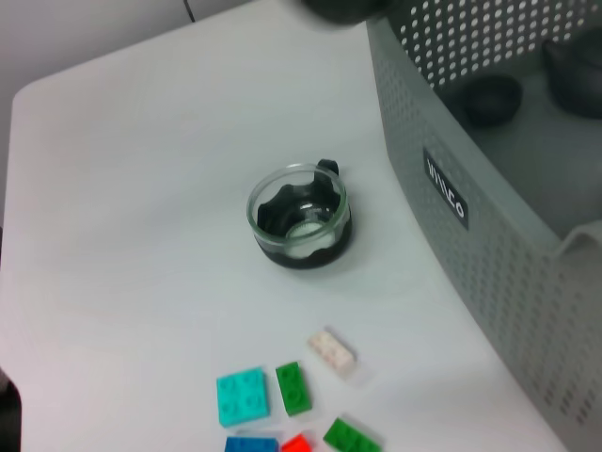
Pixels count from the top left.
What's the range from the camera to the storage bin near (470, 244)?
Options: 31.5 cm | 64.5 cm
31.5 cm
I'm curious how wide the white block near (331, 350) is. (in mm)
16 mm.
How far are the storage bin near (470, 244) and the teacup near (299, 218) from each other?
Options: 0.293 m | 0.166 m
0.166 m
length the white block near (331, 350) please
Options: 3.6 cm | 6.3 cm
3.6 cm
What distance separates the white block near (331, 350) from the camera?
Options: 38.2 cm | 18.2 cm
38.2 cm
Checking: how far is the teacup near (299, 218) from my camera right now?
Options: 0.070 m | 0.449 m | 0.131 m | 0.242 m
0.449 m
